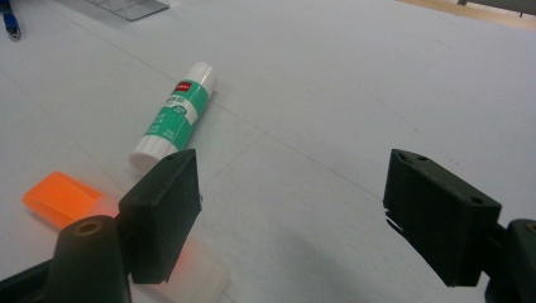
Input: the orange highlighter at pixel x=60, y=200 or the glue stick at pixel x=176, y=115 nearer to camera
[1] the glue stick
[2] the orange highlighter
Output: [2] the orange highlighter
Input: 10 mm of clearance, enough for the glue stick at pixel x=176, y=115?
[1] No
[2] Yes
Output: [1] No
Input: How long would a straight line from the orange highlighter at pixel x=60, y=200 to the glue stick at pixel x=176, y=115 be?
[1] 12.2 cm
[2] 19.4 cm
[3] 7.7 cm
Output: [3] 7.7 cm
